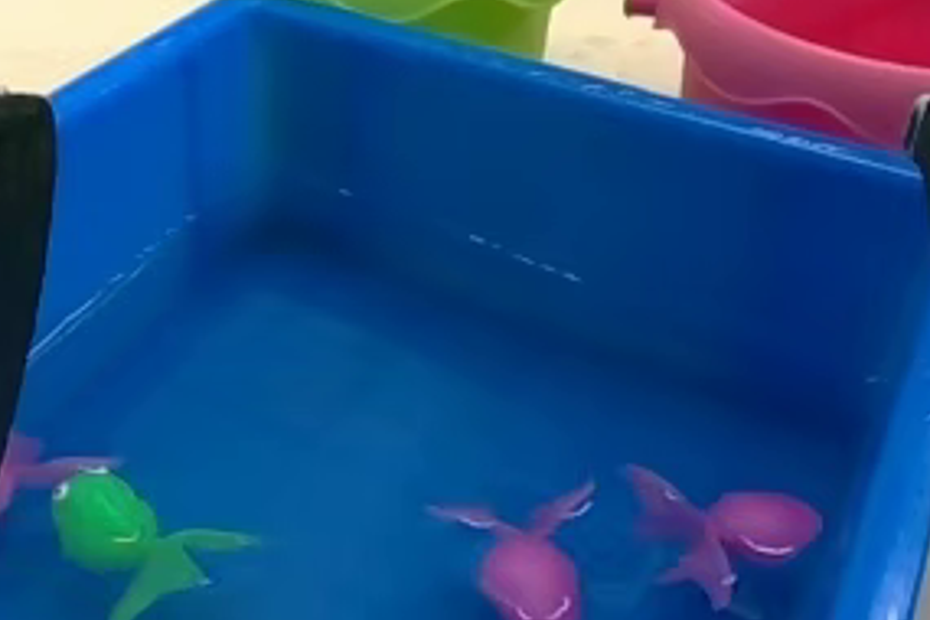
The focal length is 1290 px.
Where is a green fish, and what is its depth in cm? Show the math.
Pixel: (109, 530)
Edges: (113, 475), (183, 589)
Apparent span = sqrt((183 - 113)^2 + (589 - 475)^2) = 134 px
Actual span: about 2.6 cm
Distance from the camera = focal length * actual span / apparent span = 1290 * 2.6 / 134 = 25.0 cm
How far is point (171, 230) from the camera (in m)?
0.324
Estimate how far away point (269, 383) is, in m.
0.316
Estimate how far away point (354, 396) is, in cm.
31.4
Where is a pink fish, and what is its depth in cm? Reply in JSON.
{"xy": [755, 527], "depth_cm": 25.9}
